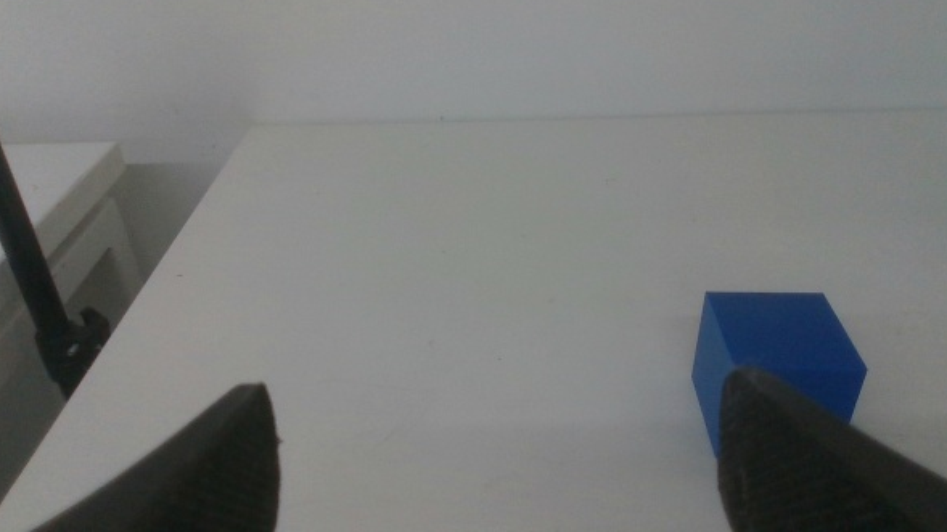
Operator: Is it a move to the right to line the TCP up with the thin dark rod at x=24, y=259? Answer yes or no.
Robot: No
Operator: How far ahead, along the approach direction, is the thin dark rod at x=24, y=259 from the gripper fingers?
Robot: 11.6 inches
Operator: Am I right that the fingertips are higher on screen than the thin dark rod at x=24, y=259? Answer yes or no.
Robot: No
